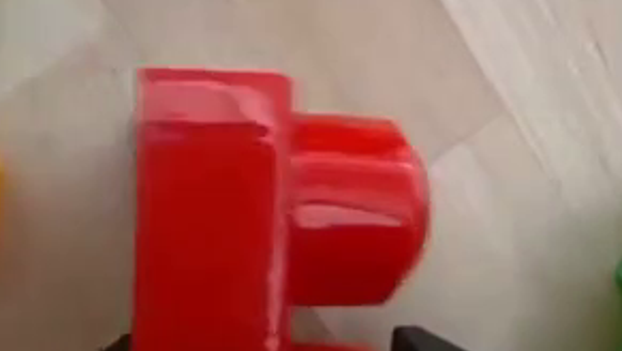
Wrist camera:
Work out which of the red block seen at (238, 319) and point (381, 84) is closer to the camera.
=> red block seen at (238, 319)
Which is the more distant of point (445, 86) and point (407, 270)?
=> point (445, 86)
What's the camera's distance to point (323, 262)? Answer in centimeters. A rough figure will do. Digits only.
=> 9
